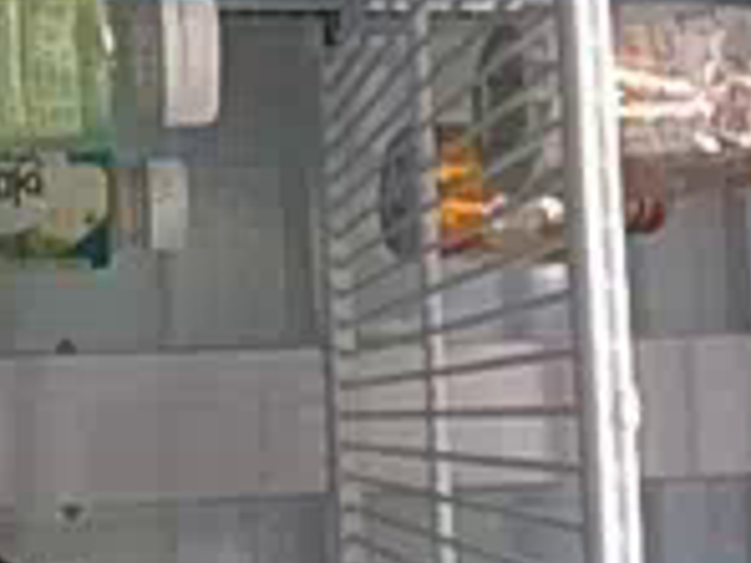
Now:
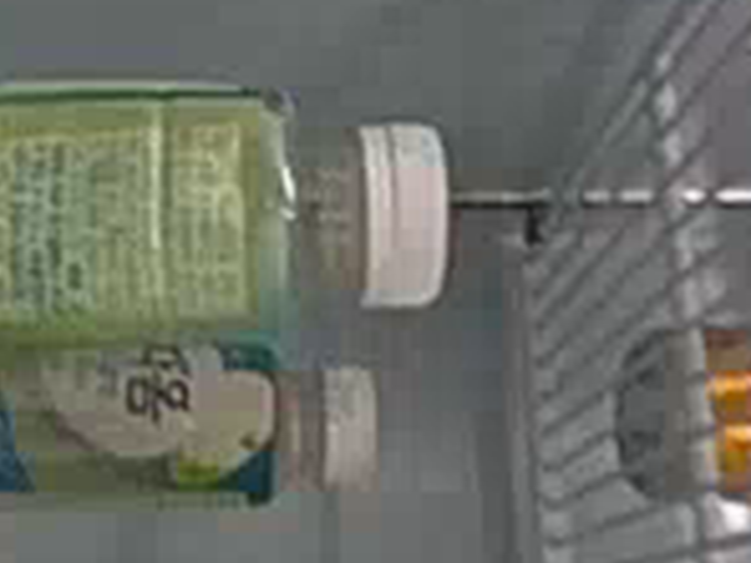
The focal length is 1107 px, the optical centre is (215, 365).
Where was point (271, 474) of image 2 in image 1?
[108, 244]
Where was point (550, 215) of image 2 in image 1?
[342, 22]
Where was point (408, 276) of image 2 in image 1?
[195, 102]
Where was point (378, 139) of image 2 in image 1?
[172, 5]
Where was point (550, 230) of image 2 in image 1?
[343, 34]
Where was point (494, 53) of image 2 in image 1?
out of view
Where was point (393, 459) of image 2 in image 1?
[213, 228]
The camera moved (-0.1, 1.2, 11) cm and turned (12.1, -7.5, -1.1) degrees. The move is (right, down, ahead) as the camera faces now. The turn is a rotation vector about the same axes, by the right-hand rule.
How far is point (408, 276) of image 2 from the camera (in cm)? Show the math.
Match in image 1: (195, 102)
Lens distortion: small
Corrected for the turn = (195, 102) rotated by (-12.1, 7.5, 1.1) degrees = (342, 341)
Parallax in x = 342 - 408 = -66 px
Pixels from centre = 342 - 215 = 127 px
Depth = (focal length · move right - pixels from centre · move ahead) / parallax = (1107 · (-0.1) - 127 · 11) / (-66) = (-110.7 - 1397) / (-66) = -1507.7 / (-66) = 22.8 cm
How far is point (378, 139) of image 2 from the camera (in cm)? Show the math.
Match in image 1: (172, 5)
Lens distortion: small
Corrected for the turn = (172, 5) rotated by (-12.1, 7.5, 1.1) degrees = (321, 250)
Parallax in y = 250 - 139 = 111 px
Pixels from centre = 250 - 365 = -115 px
Depth = (focal length · move down - pixels from centre · move ahead) / parallax = (1107 · 1.2 - (-115) · 11) / 111 = (1328.4 - (-1265)) / 111 = 2593.4 / 111 = 23.4 cm
